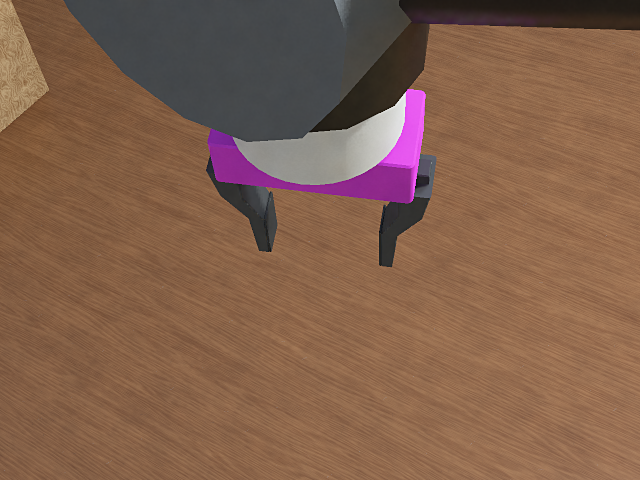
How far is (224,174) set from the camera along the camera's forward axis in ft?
1.34

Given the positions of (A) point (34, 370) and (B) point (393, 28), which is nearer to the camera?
(B) point (393, 28)

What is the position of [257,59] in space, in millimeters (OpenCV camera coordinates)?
(-16, -48, 276)

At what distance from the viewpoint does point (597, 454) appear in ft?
5.39

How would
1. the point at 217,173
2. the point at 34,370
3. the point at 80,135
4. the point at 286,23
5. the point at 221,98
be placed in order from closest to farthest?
the point at 286,23, the point at 221,98, the point at 217,173, the point at 34,370, the point at 80,135

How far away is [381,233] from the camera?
0.45 meters

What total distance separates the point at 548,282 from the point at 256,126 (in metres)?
1.64

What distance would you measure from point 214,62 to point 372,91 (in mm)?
64

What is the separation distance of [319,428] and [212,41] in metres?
1.51

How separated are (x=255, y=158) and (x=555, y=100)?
74.98 inches

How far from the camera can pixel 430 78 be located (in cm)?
229.3

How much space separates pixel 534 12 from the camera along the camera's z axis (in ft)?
0.84

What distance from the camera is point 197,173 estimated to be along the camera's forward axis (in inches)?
86.34

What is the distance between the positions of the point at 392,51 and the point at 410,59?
0.02 meters

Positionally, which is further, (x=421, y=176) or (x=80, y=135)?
(x=80, y=135)

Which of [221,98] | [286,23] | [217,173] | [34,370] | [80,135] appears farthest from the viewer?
[80,135]

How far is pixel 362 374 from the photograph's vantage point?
180.3 centimetres

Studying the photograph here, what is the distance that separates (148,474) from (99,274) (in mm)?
471

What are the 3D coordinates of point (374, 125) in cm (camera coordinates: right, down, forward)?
(1.9, -4.0, 36.1)

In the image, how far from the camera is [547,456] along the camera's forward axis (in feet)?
5.42

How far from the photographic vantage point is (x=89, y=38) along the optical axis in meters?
2.56

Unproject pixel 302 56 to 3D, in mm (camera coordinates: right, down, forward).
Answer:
(-4, -46, 264)
